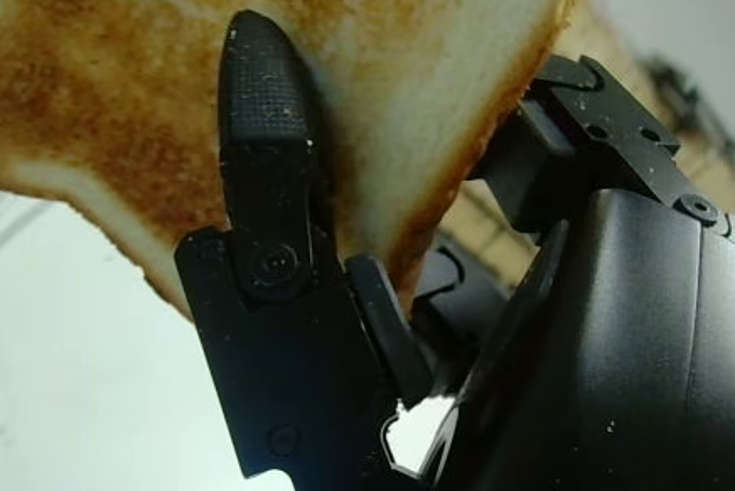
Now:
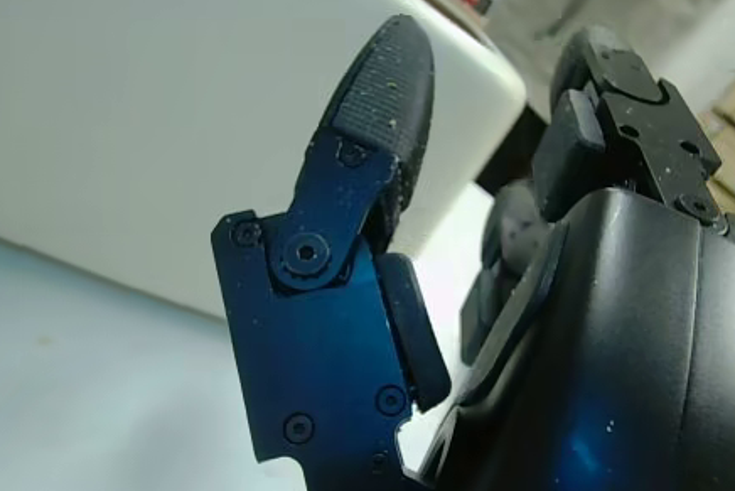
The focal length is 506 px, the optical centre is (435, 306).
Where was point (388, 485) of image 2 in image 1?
on the gripper
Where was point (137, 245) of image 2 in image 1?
out of view
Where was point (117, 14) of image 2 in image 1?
out of view
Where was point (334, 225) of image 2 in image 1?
moved
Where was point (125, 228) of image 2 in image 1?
out of view
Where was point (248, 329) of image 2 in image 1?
on the gripper
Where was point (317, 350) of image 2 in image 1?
moved
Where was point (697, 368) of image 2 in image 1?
on the gripper
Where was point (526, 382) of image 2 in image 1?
on the gripper
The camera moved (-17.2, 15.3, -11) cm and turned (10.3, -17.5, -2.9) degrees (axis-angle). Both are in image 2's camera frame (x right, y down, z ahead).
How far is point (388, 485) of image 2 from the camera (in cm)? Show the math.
Match in image 1: it moves with the camera, so can't triangulate
Estimated depth ≈ 6.9 cm
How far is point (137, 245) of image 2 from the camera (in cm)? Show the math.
Match in image 1: out of view, so can't triangulate
Estimated depth ≈ 21.2 cm
